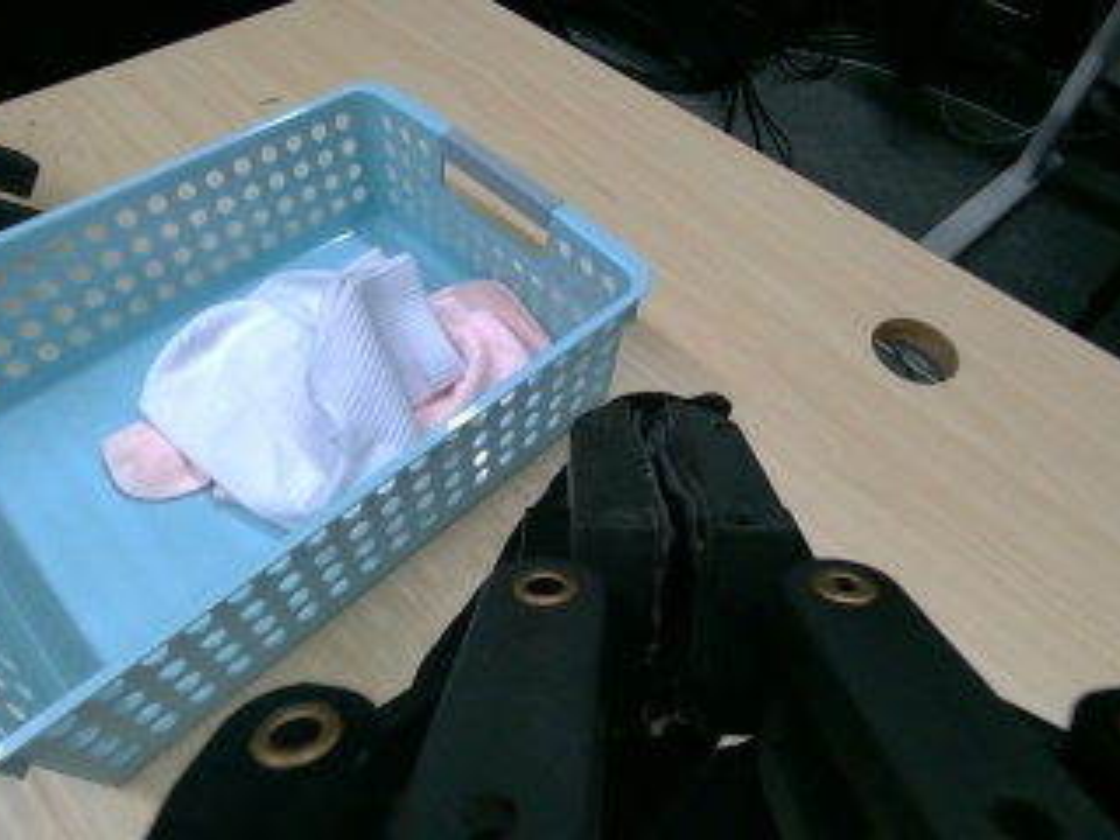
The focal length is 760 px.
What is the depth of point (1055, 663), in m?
0.326
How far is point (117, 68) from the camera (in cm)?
54.4
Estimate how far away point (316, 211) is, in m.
0.427
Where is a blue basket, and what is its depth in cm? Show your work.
Position in the image: (64, 614)
Opposite edges: (42, 214), (349, 605)
Span in the image = √((349 − 42)² + (605 − 214)²) = 497 px
Real span ≈ 21.6 cm
Distance = focal length × real span ÷ span in the image = 760 × 21.6 ÷ 497 = 33.0 cm
